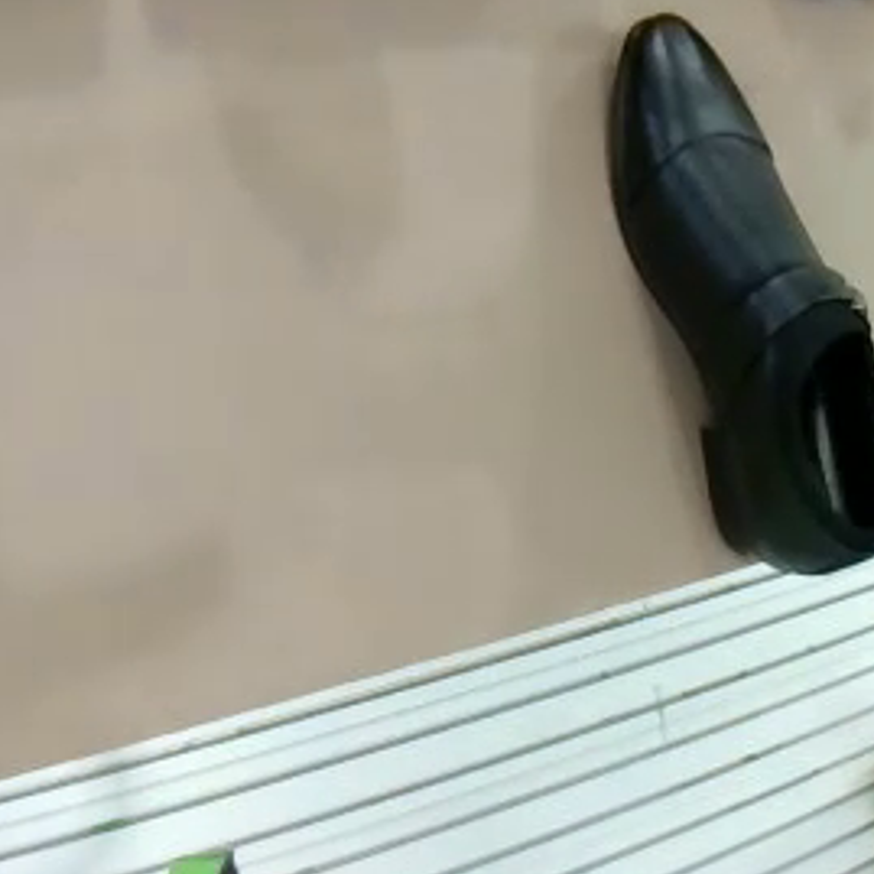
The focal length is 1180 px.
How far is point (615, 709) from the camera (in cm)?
73.2
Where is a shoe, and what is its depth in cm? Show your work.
Location: (800, 453)
Edges: (659, 17), (840, 566)
Size in the image = √((840 - 659)² + (566 - 17)²) = 578 px
Actual size ≈ 27.2 cm
Depth = focal length × actual size / size in the image = 1180 × 27.2 / 578 = 55.5 cm
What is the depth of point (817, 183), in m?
0.608
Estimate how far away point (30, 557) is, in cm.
43.4
